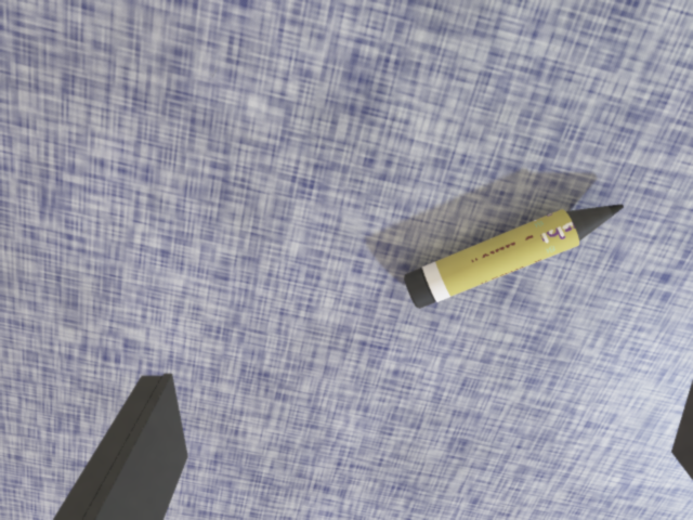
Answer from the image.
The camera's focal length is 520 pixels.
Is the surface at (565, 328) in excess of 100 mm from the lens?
Yes
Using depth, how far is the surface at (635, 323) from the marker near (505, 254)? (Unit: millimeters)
76 mm
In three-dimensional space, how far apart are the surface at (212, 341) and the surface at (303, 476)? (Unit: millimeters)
89 mm
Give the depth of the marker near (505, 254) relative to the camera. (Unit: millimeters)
197 mm
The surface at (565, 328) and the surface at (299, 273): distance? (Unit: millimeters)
118 mm
